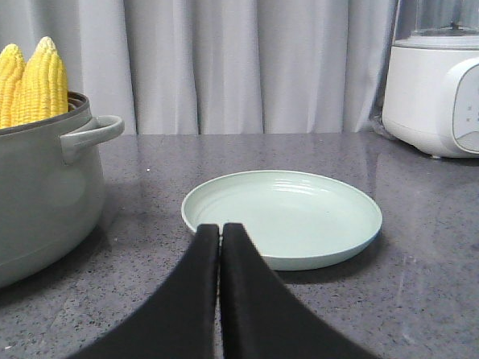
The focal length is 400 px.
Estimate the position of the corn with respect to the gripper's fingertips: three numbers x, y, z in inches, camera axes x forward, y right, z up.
(12.0, -9.0, 4.4)
